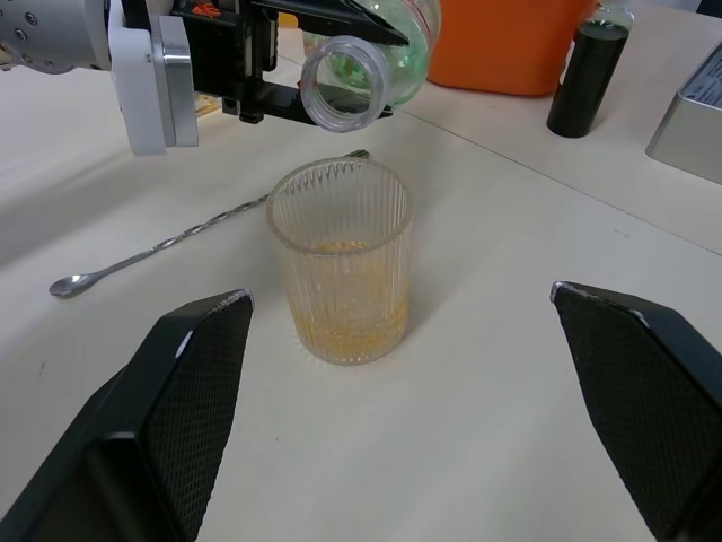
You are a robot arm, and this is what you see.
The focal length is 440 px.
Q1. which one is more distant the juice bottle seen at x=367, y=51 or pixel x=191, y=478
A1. That would be the juice bottle seen at x=367, y=51.

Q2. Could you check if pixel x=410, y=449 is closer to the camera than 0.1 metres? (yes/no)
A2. no

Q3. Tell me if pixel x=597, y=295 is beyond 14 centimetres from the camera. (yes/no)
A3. no

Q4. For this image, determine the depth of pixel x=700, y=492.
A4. It's roughly 6.2 centimetres from the lens.

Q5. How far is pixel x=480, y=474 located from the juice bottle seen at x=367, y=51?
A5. That's roughly 20.0 centimetres.

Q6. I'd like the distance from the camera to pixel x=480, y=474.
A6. Roughly 20.9 centimetres from the viewpoint.

